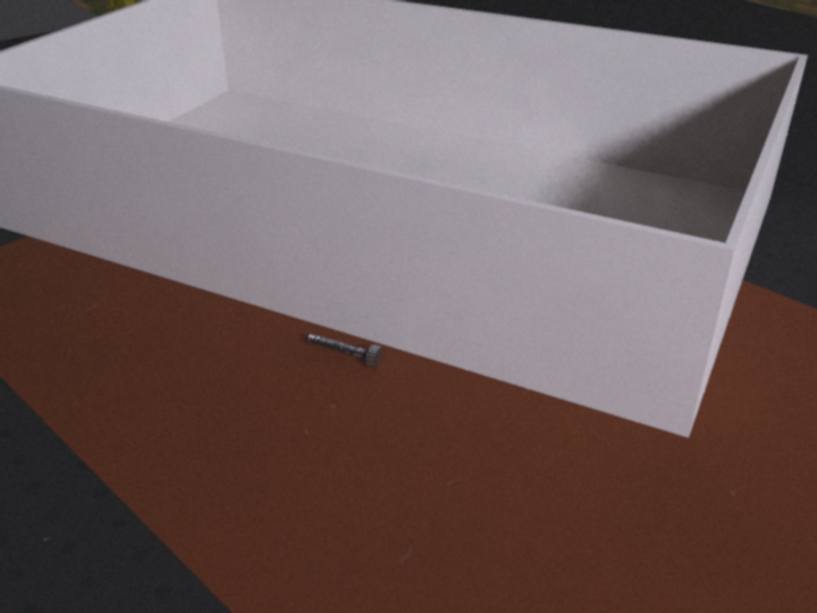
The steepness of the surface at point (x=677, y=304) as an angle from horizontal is 90 deg.
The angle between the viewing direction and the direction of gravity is 56 deg.
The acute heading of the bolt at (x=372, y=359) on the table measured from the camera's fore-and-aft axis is 65 deg.
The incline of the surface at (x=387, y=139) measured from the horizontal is 0 deg.
